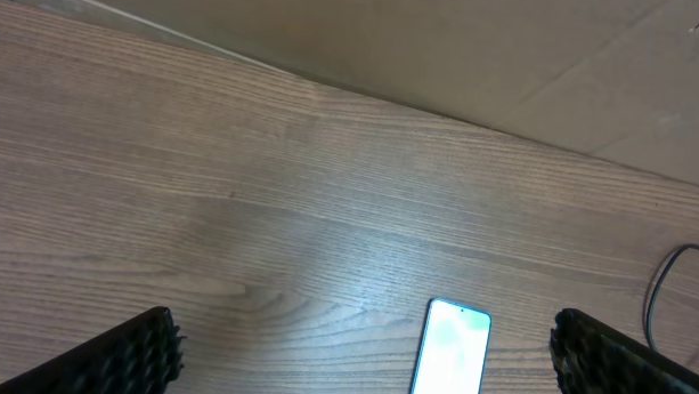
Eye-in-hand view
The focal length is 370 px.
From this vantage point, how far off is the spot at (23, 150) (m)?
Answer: Maybe 0.387 m.
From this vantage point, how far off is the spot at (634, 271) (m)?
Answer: Maybe 0.475 m.
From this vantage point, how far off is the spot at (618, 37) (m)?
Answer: Maybe 0.294 m.
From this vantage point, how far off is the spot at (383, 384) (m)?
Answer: Maybe 0.394 m.
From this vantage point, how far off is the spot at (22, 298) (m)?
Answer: Maybe 0.358 m.
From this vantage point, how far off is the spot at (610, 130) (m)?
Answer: Maybe 0.428 m.
